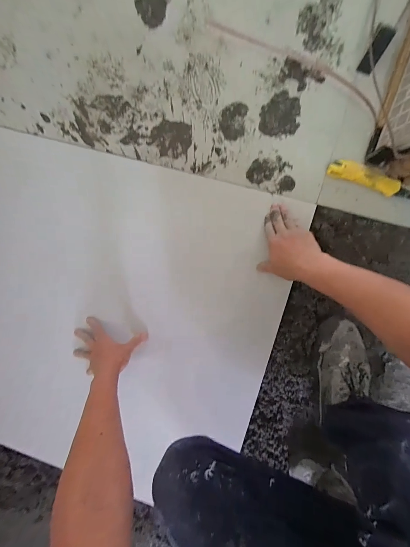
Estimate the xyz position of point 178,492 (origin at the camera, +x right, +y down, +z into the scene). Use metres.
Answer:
(-0.039, 0.323, 0.389)

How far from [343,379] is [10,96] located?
992 mm

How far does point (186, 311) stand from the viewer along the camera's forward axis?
2.231ft

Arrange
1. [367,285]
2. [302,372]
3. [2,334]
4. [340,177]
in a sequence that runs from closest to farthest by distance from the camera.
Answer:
[367,285], [340,177], [302,372], [2,334]

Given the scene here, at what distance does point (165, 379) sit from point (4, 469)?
541 mm

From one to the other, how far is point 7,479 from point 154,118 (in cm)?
100.3

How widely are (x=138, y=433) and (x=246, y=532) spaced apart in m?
0.316

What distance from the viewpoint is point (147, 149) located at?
2.007ft

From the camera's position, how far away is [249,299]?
659mm

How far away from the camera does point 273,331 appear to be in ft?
2.005

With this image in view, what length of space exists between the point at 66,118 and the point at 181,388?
706 mm

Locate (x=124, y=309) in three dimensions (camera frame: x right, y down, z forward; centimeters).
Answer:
(-19.6, 8.8, 64.6)

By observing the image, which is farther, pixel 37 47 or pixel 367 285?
pixel 37 47

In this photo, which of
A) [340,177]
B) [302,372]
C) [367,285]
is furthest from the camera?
[302,372]

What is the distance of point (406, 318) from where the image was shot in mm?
323

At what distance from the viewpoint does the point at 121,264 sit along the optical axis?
0.662 metres

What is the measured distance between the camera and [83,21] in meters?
0.608

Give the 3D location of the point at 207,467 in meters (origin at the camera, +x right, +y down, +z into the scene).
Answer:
(0.004, 0.298, 0.405)

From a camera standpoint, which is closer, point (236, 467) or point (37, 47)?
point (236, 467)

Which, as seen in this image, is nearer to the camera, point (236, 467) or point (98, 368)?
point (236, 467)

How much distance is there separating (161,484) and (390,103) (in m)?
0.807

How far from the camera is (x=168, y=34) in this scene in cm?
58.8

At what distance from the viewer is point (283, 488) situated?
18.27 inches
